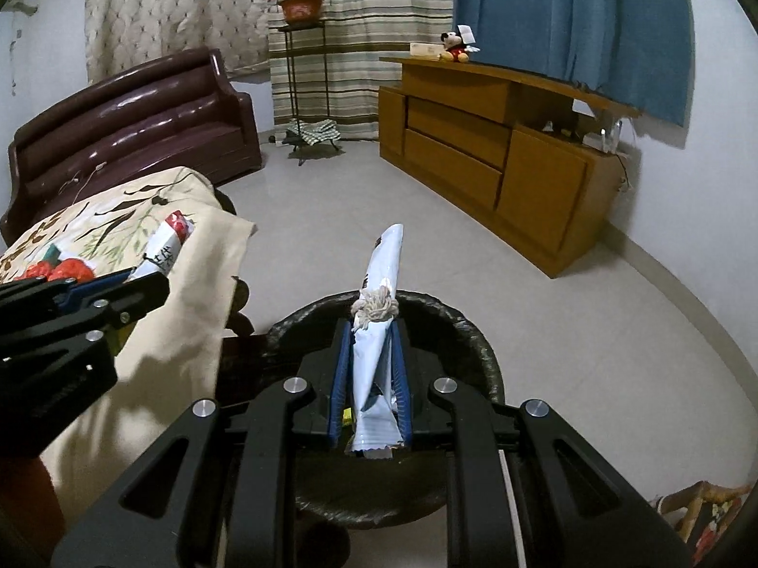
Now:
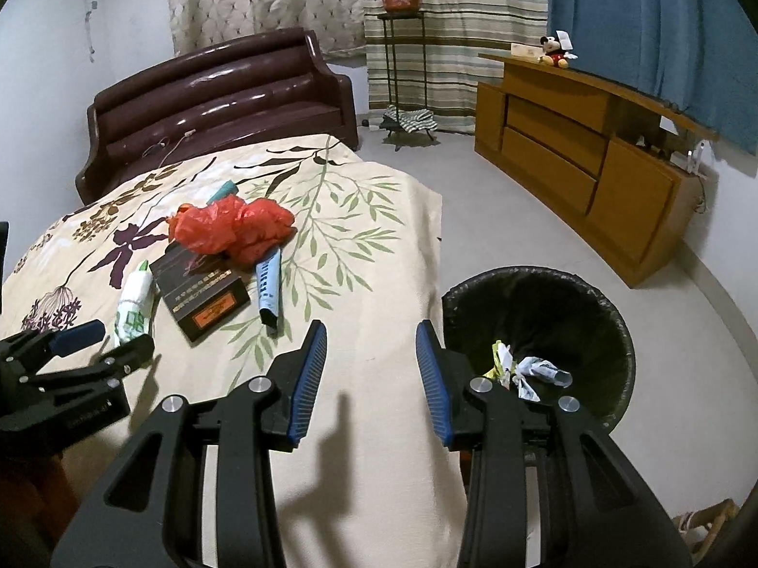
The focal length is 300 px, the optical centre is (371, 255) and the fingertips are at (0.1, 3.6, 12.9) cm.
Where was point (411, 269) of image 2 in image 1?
[159, 324]
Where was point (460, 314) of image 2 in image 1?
[292, 349]
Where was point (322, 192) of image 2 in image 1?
[132, 240]
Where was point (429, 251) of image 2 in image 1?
[208, 295]
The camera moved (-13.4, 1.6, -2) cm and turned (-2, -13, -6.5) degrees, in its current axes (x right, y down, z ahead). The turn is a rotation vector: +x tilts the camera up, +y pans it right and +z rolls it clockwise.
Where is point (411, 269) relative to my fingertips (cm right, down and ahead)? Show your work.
In image 1: (159, 324)
Lens distortion: too large to triangulate
Depth by eye ~ 20.8 cm
Right of the camera = (x - centre x) * depth / focal length = (411 - 371) * 20.8 / 300 = 2.8 cm
Down from the camera = (y - centre y) * depth / focal length = (269 - 255) * 20.8 / 300 = 1.0 cm
From the fingertips = (right, down, depth) - fingertips = (2.8, 1.0, 20.8) - (0.1, 3.6, 12.9) = (2.7, -2.6, 7.9) cm
Between the fingers? no
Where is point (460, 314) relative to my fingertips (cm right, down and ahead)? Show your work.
In image 1: (292, 349)
Lens distortion: too large to triangulate
Depth by eye ~ 34.2 cm
Right of the camera ~ 10.6 cm
Down from the camera ~ 7.0 cm
From the fingertips = (right, down, depth) - fingertips = (10.6, 7.0, 34.2) - (0.1, 3.6, 12.9) = (10.5, 3.4, 21.3) cm
Between the fingers? no
